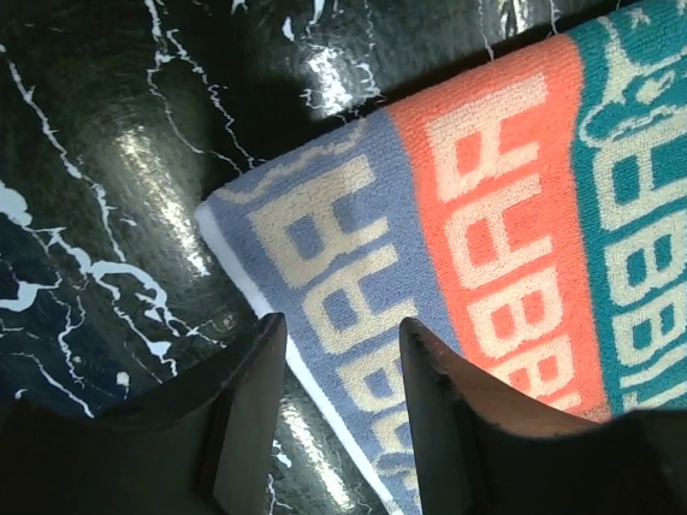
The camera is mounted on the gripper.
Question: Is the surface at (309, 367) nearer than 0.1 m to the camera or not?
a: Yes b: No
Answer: b

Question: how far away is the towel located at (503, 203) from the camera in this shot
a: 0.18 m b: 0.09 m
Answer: a

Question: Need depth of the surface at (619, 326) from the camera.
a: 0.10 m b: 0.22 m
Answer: b

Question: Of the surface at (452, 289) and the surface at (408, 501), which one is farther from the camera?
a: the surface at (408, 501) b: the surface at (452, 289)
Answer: a

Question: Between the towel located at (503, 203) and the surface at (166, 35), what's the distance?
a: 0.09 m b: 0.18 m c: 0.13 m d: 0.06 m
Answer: c

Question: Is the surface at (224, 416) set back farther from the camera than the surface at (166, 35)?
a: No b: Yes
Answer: a

